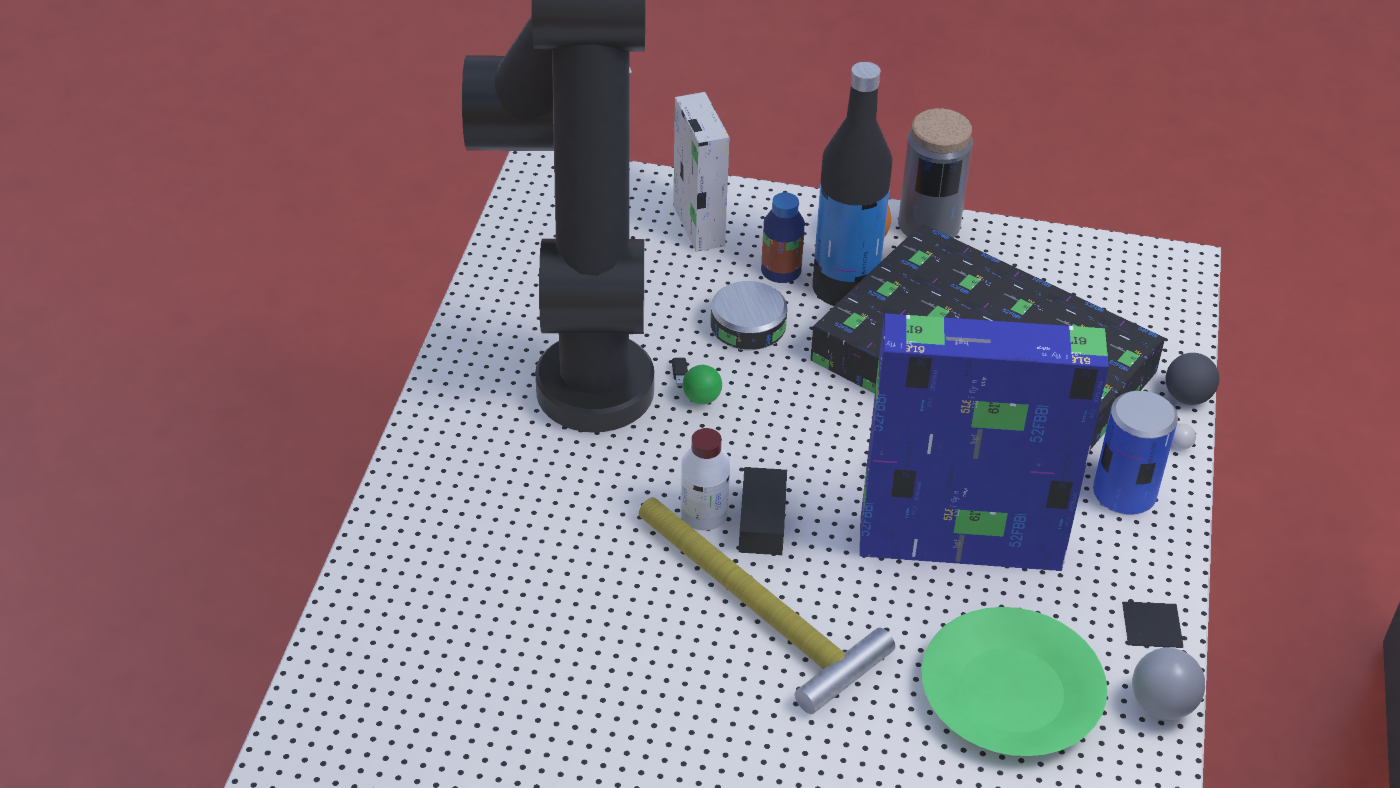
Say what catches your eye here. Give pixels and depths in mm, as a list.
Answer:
- bottle (705, 481): 1978 mm
- box (700, 171): 2252 mm

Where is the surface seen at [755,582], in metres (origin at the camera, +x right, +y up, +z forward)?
(0.054, -0.184, 1.951)

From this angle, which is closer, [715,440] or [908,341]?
[908,341]

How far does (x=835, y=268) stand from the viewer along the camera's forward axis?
2235 mm

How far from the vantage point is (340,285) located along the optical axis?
128.82 inches

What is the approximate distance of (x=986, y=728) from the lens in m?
1.854

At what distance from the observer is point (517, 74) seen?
6.524ft

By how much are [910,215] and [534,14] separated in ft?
2.077

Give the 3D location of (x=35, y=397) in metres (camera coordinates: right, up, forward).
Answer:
(-1.022, -0.005, 3.075)

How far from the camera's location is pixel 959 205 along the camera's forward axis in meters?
2.322

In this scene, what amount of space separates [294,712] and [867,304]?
2.509 feet

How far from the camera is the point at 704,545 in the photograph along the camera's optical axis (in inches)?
78.01

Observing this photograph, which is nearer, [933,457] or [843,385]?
[933,457]

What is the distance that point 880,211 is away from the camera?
2.188 m

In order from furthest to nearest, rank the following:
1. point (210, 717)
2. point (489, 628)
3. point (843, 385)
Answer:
point (210, 717), point (843, 385), point (489, 628)

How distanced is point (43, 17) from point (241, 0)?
14.56 inches

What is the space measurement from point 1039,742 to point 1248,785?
0.899 meters

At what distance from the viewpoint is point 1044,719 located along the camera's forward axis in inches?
73.48
